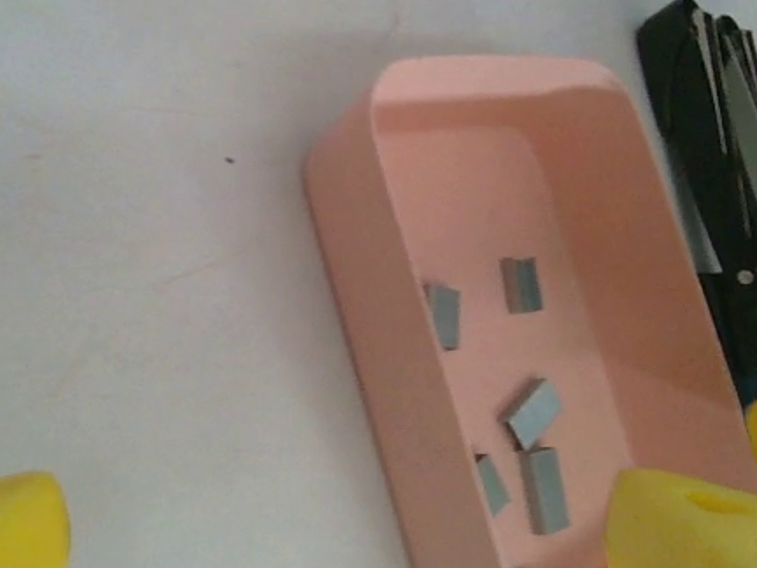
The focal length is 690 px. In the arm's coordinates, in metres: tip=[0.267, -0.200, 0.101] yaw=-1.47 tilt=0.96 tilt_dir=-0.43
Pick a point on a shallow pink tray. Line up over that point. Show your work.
Shallow pink tray: at (474, 162)
Where the gripper would land: (124, 500)
Error right in the picture ≈ 0.120 m
Error up in the picture ≈ 0.116 m
Picture right, in the arm's axes = (cos(yaw), sin(yaw)) = (cos(-1.47), sin(-1.47)) = (0.101, -0.995)
Picture up, in the arm's axes = (-sin(yaw), cos(yaw)) = (0.995, 0.101)
Move = error right · picture right + error up · picture up = 0.120 · (0.101, -0.995) + 0.116 · (0.995, 0.101) = (0.128, -0.108) m
Target = tip + move = (0.267, -0.200) + (0.128, -0.108) = (0.395, -0.308) m
Length of the move = √(0.128² + (-0.108)²) = 0.167 m
Lined up before moving (within 0.02 m)? 0.167 ≥ 0.02, so no
